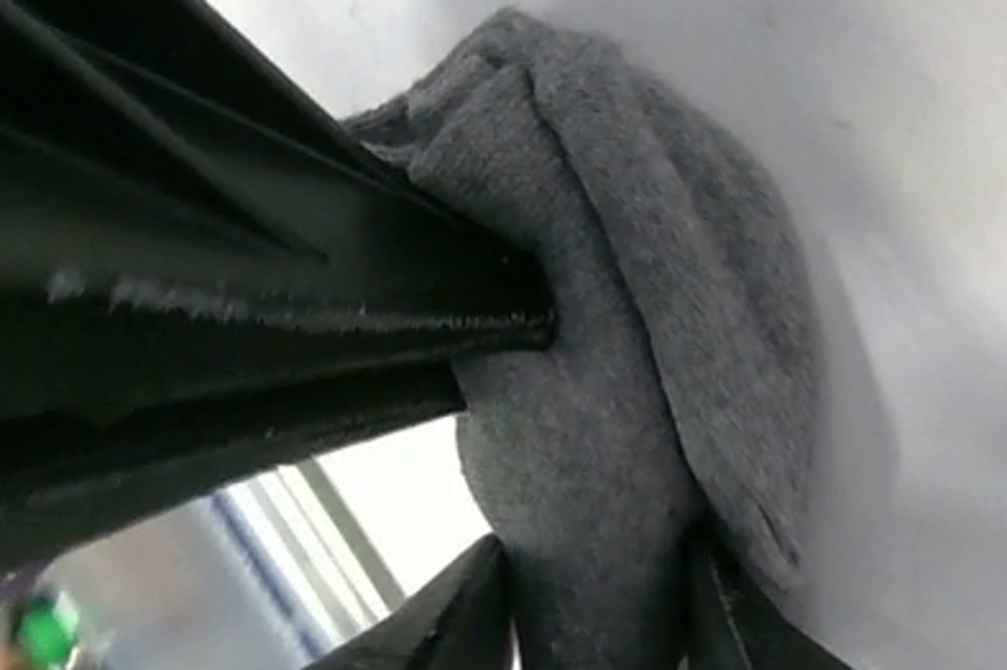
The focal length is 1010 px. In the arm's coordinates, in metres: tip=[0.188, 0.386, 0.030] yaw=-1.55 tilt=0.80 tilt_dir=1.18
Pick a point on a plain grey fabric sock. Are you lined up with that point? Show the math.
Plain grey fabric sock: pixel (663, 412)
Spot straight below the gripper: (682, 503)
Offset right in the picture: about 0.010 m
Offset up in the picture: about 0.028 m
Picture right, in the arm's axes = (cos(yaw), sin(yaw)) = (cos(-1.55), sin(-1.55)) = (0.021, -1.000)
Picture up, in the arm's axes = (-sin(yaw), cos(yaw)) = (1.000, 0.021)
Move = offset right * picture right + offset up * picture up = 0.010 * (0.021, -1.000) + 0.028 * (1.000, 0.021) = (0.028, -0.009) m
Target = tip + move = (0.188, 0.386) + (0.028, -0.009) = (0.216, 0.377) m
Distance to move = sqrt(0.028^2 + (-0.009)^2) = 0.029 m
Lined up (within 0.02 m)? 0.029 >= 0.02, so no
